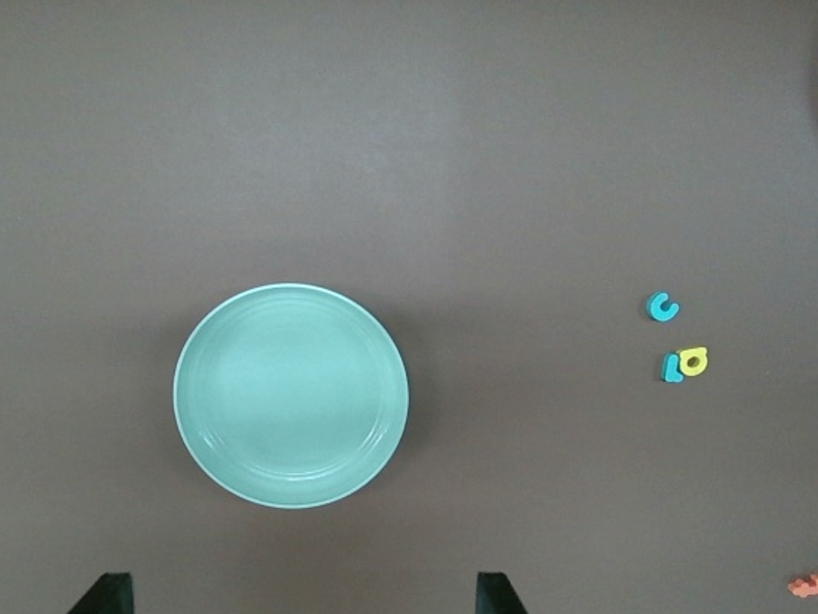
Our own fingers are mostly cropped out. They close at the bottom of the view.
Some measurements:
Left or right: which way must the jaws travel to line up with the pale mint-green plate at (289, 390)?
Left.
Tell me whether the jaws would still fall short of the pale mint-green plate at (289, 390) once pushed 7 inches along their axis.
Yes.
